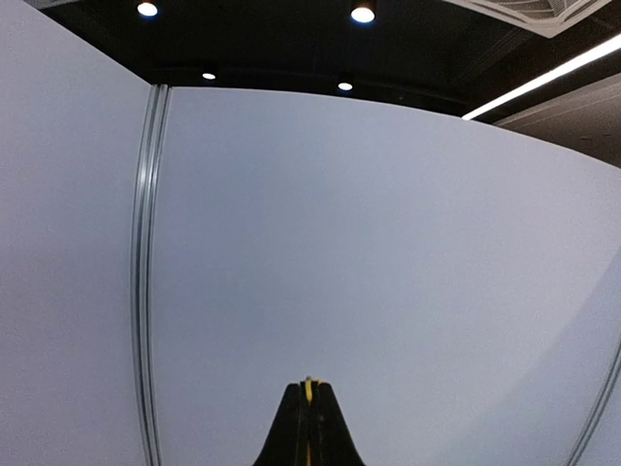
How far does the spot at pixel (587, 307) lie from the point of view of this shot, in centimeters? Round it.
58 cm

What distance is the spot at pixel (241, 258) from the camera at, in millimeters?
591 mm

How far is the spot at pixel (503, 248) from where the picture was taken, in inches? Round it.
23 in

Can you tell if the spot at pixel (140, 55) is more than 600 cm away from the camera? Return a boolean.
False

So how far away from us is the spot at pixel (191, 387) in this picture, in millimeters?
612 mm

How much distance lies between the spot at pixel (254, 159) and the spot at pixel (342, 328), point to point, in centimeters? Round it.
35 cm

